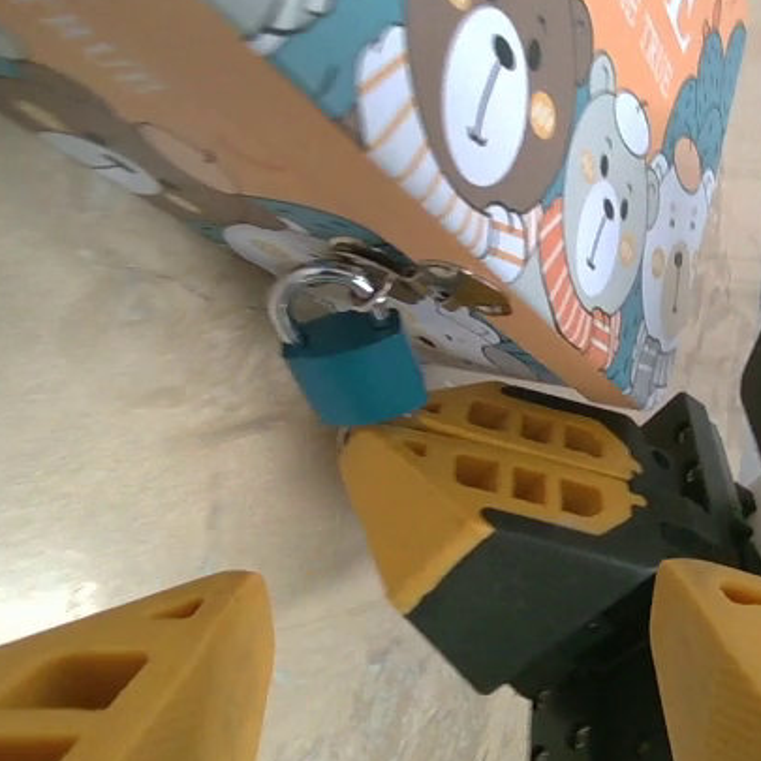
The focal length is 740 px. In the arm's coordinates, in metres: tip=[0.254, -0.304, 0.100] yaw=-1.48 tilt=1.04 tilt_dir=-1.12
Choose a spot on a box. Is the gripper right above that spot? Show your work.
Box: pixel (470, 76)
Where the gripper would land: (84, 481)
Offset right in the picture ≈ 0.018 m
Offset up in the picture ≈ 0.069 m
Picture right, in the arm's axes = (cos(yaw), sin(yaw)) = (cos(-1.48), sin(-1.48)) = (0.091, -0.996)
Picture up, in the arm's axes = (-sin(yaw), cos(yaw)) = (0.996, 0.091)
Move = offset right · picture right + offset up · picture up = 0.018 · (0.091, -0.996) + 0.069 · (0.996, 0.091) = (0.070, -0.012) m
Goal = tip + move = (0.254, -0.304) + (0.070, -0.012) = (0.324, -0.316) m
Distance to move = √(0.070² + (-0.012)²) = 0.071 m
Lined up (within 0.02 m)? 0.071 ≥ 0.02, so no
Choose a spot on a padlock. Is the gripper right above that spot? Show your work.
Padlock: pixel (350, 357)
Where the gripper would land: (84, 481)
Offset right in the picture ≈ 0.035 m
Offset up in the picture ≈ 0.022 m
Picture right, in the arm's axes = (cos(yaw), sin(yaw)) = (cos(-1.48), sin(-1.48)) = (0.091, -0.996)
Picture up, in the arm's axes = (-sin(yaw), cos(yaw)) = (0.996, 0.091)
Move = offset right · picture right + offset up · picture up = 0.035 · (0.091, -0.996) + 0.022 · (0.996, 0.091) = (0.025, -0.033) m
Goal = tip + move = (0.254, -0.304) + (0.025, -0.033) = (0.279, -0.337) m
Distance to move = √(0.025² + (-0.033)²) = 0.041 m
Lined up (within 0.02 m)? 0.041 ≥ 0.02, so no
